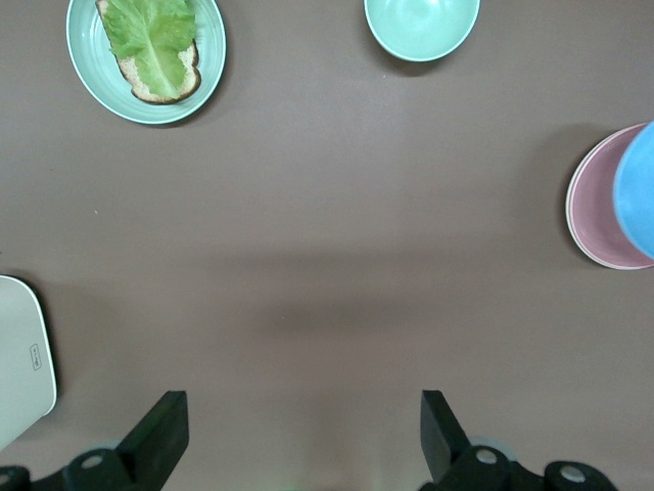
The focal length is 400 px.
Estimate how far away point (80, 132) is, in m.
0.539
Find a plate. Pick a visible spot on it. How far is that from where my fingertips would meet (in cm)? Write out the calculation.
Where the fingertips would meet: pixel (305, 399), depth ~ 16.4 cm
Plate: pixel (594, 225), depth ~ 53.8 cm
Ahead = object depth - fingertip depth = 53.8 - 16.4 = 37.4 cm
Right of the fingertips ~ 37.2 cm
Down from the fingertips ~ -9.6 cm
Straight-line distance = sqrt(ahead**2 + right**2 + down**2) = sqrt(37.4**2 + 37.2**2 + (-9.6)**2) = 53.6 cm
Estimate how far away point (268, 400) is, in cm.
62.1
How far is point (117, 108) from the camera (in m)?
0.514
